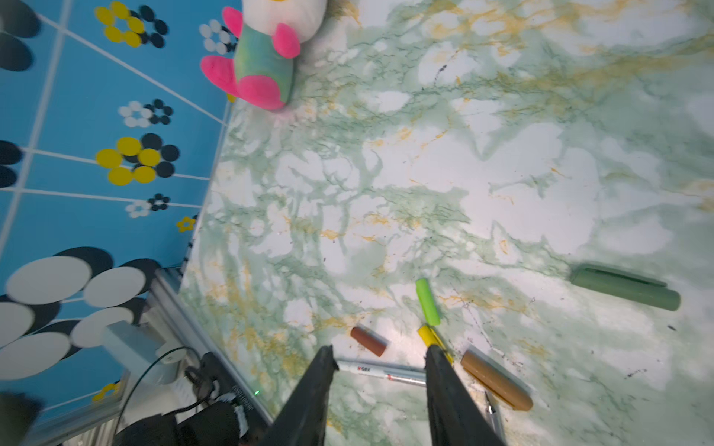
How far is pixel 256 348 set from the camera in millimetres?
355

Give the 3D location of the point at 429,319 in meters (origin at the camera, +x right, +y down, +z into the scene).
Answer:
(0.049, 0.091, 0.236)

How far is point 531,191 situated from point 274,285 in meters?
0.324

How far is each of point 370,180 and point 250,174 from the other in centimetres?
21.3

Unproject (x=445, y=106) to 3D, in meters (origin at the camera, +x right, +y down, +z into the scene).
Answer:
(0.069, -0.105, 0.253)

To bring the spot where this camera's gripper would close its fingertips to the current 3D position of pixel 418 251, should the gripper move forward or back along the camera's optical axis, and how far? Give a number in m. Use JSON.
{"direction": "forward", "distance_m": 0.162}

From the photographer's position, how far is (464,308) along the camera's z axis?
0.233 metres

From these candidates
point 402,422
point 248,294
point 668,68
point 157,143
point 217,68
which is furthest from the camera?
point 157,143

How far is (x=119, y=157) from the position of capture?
1.242 feet

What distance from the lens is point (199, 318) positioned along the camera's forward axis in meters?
0.419

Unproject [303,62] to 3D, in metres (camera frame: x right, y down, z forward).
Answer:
(-0.103, -0.202, 0.346)

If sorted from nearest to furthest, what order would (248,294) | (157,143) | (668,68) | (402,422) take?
(668,68) → (402,422) → (248,294) → (157,143)

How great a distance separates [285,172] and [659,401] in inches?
16.17

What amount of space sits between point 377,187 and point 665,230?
0.766ft

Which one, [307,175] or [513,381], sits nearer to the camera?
[513,381]

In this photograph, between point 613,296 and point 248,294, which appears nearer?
point 613,296

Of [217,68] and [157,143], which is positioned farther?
[157,143]

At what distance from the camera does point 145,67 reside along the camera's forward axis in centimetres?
36.3

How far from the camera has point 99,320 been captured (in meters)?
0.448

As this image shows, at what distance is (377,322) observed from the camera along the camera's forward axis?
0.893 ft

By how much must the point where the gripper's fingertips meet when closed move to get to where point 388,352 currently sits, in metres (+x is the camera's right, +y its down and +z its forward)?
(0.013, 0.085, 0.170)

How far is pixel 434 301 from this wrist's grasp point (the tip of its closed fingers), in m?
0.164

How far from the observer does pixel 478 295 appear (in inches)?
8.99

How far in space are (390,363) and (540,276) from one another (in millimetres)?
166

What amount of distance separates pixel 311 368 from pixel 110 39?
0.491 m

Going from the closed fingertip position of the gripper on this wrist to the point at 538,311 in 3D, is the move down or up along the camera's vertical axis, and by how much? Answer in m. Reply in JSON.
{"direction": "down", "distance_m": 0.023}

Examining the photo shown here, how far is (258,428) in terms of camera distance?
0.339 m
